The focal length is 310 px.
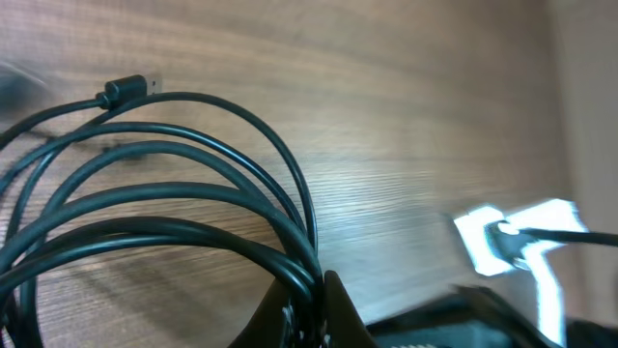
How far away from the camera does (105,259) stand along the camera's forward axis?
0.175 m

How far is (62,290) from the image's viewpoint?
0.163 meters

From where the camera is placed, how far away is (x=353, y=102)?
301 mm

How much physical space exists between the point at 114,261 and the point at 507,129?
0.548m

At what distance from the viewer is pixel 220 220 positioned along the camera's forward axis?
21.5 cm

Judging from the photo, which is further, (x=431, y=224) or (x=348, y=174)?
(x=431, y=224)

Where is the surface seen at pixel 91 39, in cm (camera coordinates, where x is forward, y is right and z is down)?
(18.0, -12.7, -7.9)

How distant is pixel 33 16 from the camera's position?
166 mm

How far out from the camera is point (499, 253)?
173mm

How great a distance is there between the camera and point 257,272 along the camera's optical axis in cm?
22.8

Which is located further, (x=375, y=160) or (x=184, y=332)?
(x=375, y=160)

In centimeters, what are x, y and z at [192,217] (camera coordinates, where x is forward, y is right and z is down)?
(20.5, -7.7, 2.8)

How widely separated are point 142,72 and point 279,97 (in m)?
0.099

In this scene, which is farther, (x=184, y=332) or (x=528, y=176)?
(x=528, y=176)

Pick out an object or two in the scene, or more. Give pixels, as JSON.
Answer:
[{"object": "cables", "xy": [301, 253]}]

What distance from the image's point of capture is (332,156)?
0.916 feet

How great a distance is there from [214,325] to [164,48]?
0.606 feet
